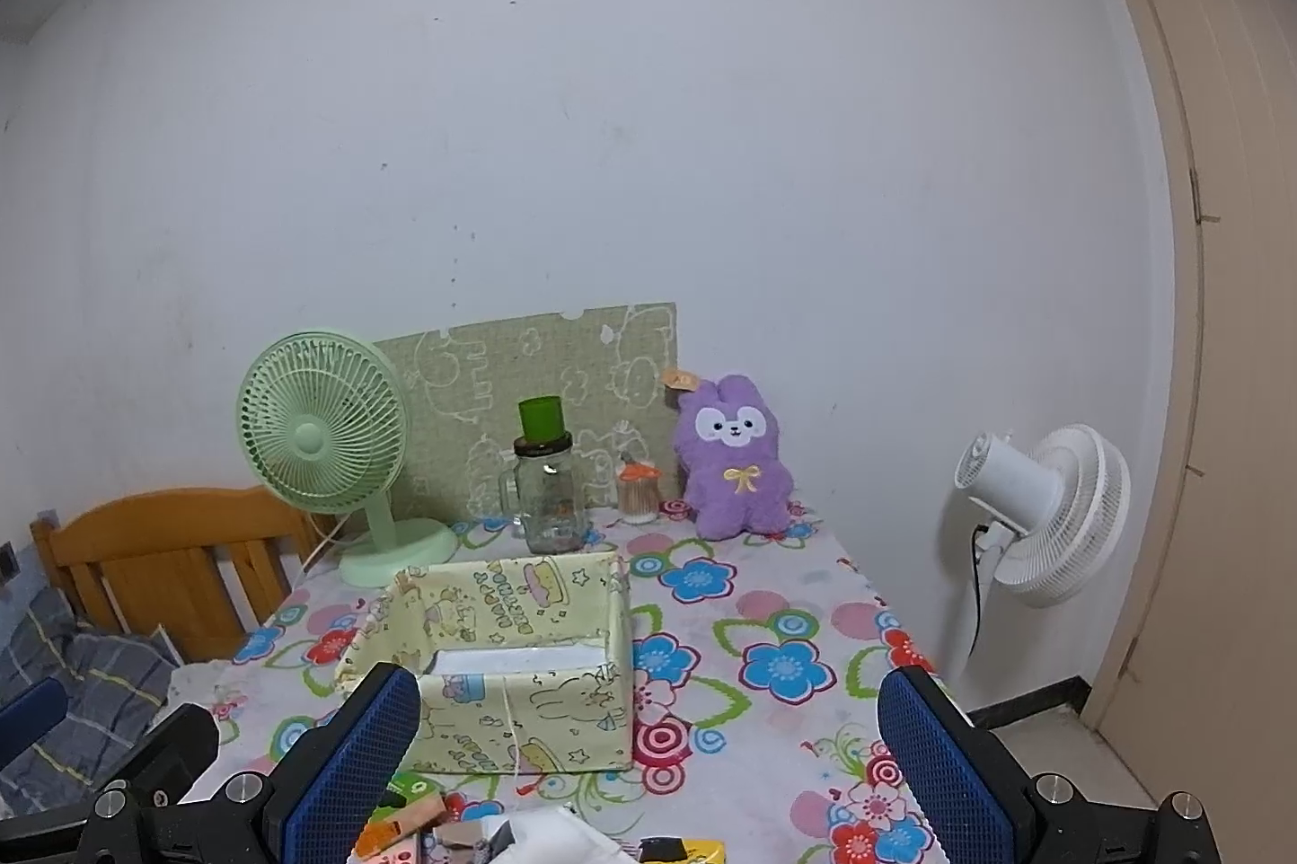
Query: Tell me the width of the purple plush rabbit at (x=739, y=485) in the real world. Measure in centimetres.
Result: 11.8 centimeters
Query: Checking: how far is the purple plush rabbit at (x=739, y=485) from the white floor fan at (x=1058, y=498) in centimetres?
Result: 47.5 centimeters
